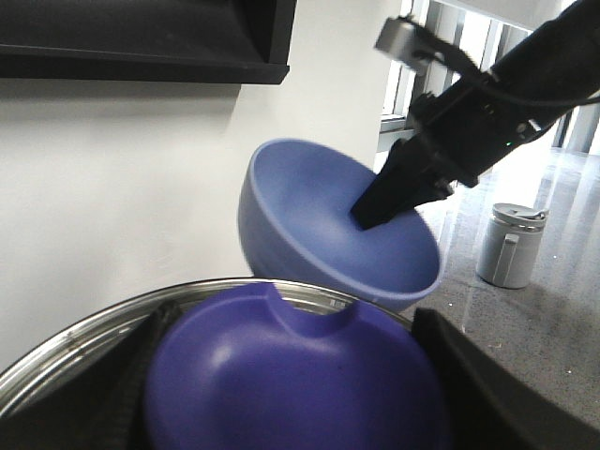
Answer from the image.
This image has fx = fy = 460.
Of the spot at column 245, row 160 and the spot at column 95, row 76, the more remote from the camera is the spot at column 245, row 160.
Of the spot at column 212, row 100 and the bowl at column 338, row 226, the more remote from the camera is the spot at column 212, row 100.
Of the spot at column 361, row 201 and the spot at column 265, row 93, the more remote from the camera is the spot at column 265, row 93.
